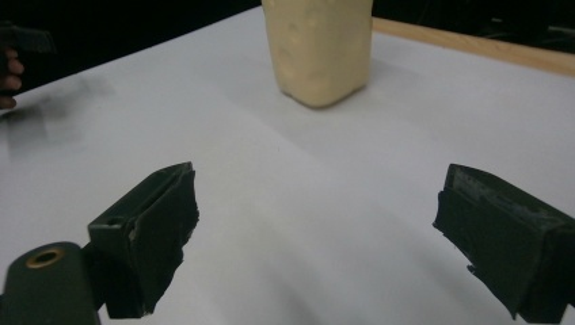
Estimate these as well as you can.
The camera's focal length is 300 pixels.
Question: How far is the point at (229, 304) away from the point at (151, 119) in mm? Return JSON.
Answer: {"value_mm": 245}

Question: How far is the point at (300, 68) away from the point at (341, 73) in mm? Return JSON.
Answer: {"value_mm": 39}

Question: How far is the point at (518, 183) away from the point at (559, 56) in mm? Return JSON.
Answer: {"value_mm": 267}

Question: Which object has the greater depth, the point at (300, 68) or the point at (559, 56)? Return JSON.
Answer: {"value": "point at (559, 56)"}

